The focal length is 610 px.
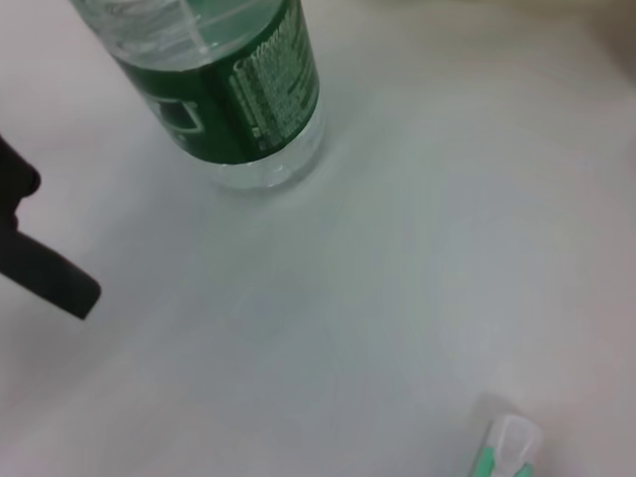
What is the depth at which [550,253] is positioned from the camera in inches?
8.39

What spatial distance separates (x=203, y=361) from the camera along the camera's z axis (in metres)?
0.217

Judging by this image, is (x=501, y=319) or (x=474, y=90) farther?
(x=474, y=90)

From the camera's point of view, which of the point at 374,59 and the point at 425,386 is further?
the point at 374,59

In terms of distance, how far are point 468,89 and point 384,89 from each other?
0.109ft

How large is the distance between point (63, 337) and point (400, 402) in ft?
0.410

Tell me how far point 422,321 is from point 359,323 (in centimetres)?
2.2

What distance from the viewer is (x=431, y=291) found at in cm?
21.4

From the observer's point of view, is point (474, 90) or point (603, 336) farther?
point (474, 90)

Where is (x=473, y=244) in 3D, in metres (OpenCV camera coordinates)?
(0.056, 0.002, 0.218)

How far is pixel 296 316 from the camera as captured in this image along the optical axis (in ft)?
0.714

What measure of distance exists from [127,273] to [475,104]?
0.149m

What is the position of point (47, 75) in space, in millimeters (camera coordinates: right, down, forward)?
(-122, -73, 279)

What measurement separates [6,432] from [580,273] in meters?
0.206

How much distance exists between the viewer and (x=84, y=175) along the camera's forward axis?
0.254m

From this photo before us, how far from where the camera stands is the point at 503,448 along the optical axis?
0.191 m

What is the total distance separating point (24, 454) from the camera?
21.3 centimetres

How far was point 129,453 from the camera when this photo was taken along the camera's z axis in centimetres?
20.8

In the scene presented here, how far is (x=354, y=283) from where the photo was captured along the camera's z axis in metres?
0.219

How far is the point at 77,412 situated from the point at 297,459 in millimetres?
80

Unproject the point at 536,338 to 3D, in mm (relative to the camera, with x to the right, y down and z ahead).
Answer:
(72, 33, 203)
